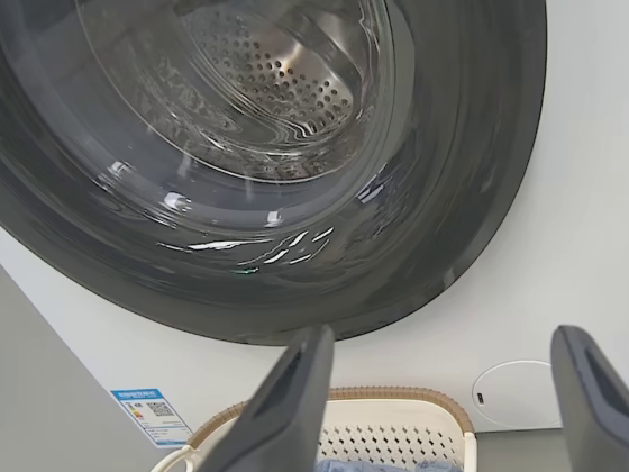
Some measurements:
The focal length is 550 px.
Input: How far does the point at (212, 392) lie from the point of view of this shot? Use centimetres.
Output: Approx. 61.0 centimetres.
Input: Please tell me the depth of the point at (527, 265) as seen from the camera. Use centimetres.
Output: Approx. 41.7 centimetres.
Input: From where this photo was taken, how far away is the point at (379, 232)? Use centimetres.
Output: Approx. 40.1 centimetres.
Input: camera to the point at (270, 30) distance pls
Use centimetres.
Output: Approx. 42.7 centimetres.
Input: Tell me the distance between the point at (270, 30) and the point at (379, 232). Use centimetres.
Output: Approx. 16.9 centimetres.
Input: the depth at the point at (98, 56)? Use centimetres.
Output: Approx. 46.6 centimetres.
